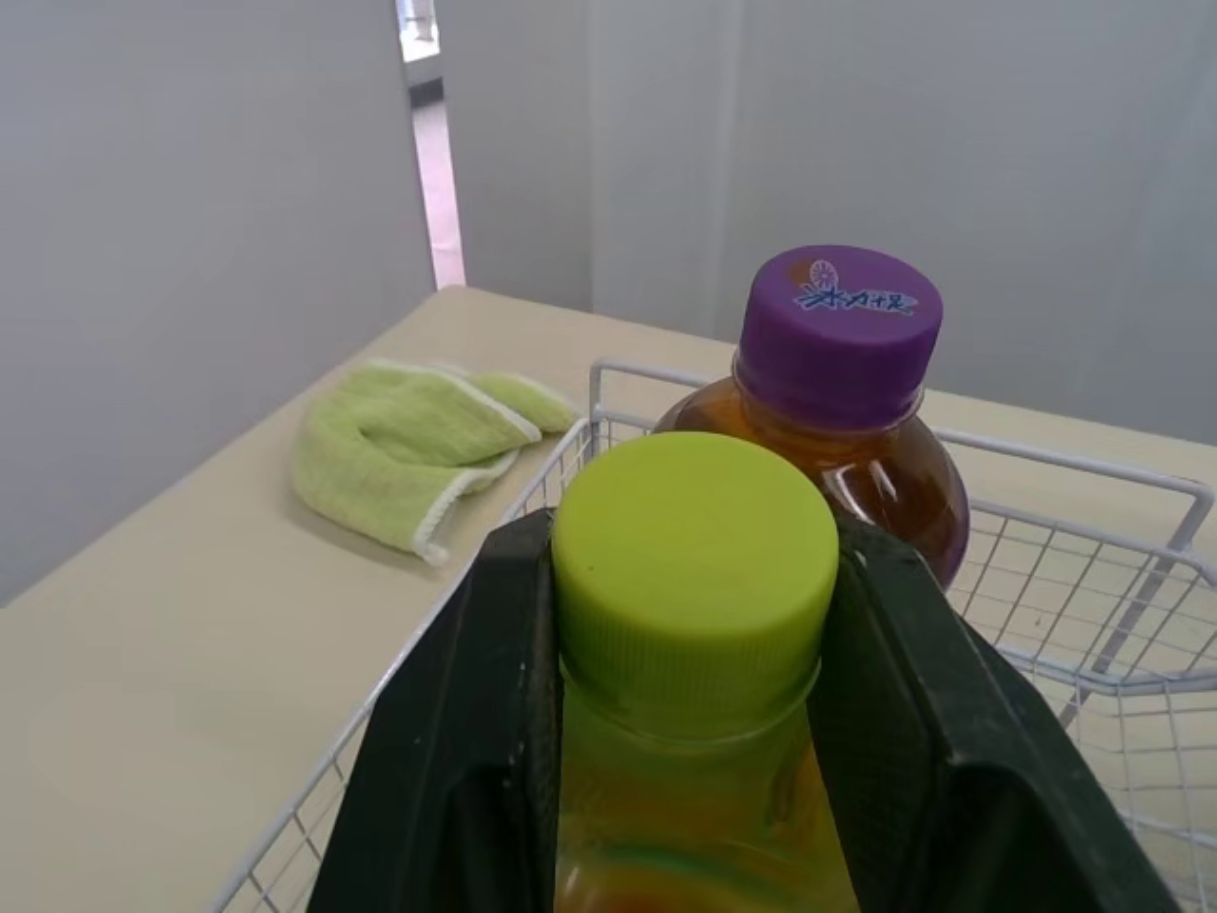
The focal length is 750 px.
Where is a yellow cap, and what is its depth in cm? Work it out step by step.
Pixel: (695, 543)
Endpoints: (695, 434), (695, 737)
Apparent size = 737 - 434 = 303 px
True size ≈ 3.3 cm
Depth = focal length × true size / apparent size = 750 × 3.3 / 303 = 8.2 cm
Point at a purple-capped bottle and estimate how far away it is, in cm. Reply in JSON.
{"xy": [843, 322], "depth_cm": 10.1}
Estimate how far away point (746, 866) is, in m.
0.09
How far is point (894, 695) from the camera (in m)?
0.06
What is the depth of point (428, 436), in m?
0.52
